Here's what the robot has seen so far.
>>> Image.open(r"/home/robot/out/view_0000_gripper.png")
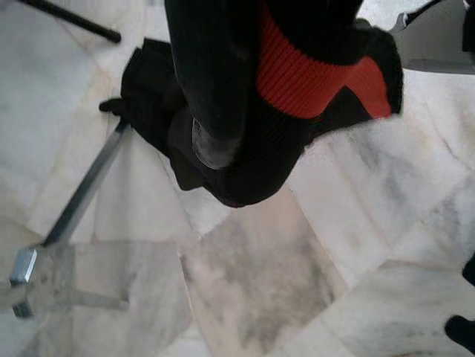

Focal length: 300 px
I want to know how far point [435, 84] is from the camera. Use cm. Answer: Roughly 60.8 cm.
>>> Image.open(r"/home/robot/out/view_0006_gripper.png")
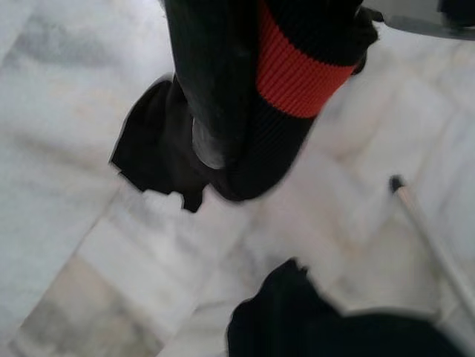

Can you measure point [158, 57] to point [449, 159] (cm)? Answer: Roughly 67.3 cm.
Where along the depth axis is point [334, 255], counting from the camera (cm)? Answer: Roughly 69.7 cm.
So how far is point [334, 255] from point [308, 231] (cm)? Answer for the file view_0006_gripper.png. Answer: Roughly 9.2 cm.
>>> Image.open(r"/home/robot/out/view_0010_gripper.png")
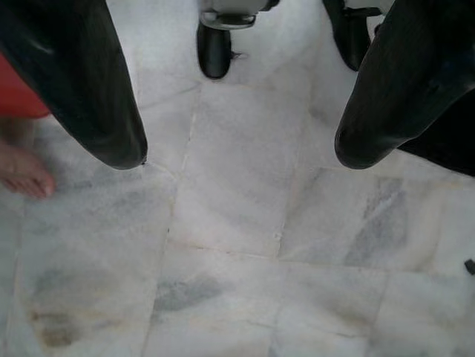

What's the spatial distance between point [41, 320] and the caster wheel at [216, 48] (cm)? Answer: Roughly 72.6 cm.
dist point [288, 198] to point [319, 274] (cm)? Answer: Roughly 21.8 cm.
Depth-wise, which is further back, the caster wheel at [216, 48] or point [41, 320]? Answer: Point [41, 320].
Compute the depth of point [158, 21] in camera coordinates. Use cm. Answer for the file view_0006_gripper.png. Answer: Roughly 57.8 cm.
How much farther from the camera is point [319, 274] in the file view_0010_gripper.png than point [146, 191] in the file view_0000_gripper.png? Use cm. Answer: 13.6 cm.
